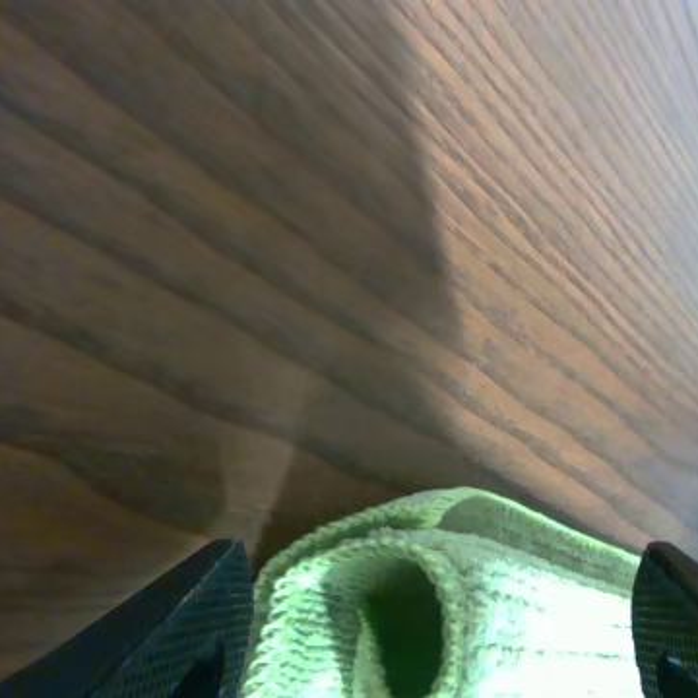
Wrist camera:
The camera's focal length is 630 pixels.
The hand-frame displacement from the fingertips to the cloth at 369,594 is 12 mm left, 19 mm down and 13 mm forward.
